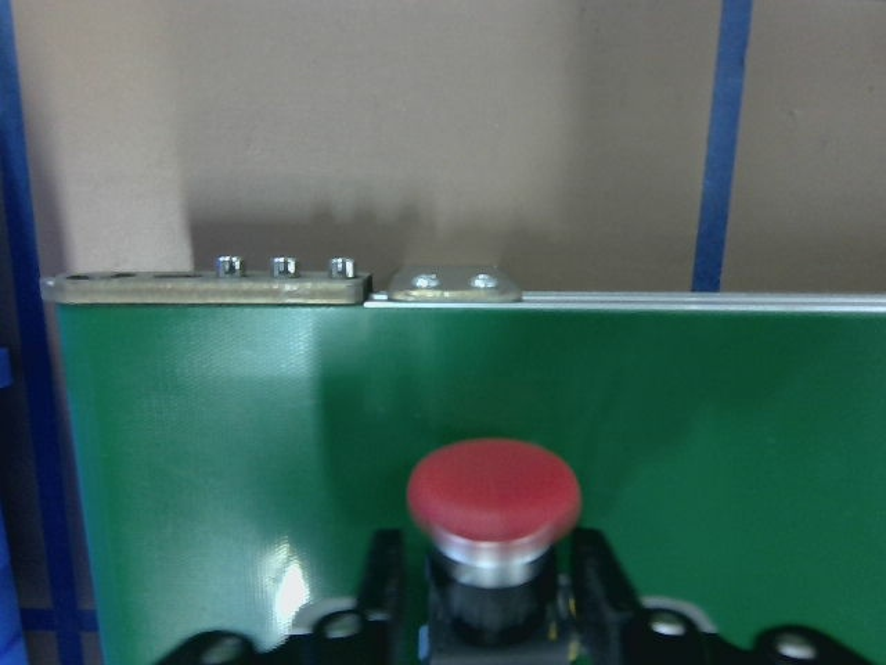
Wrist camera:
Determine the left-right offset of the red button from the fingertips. left: 0.2 in
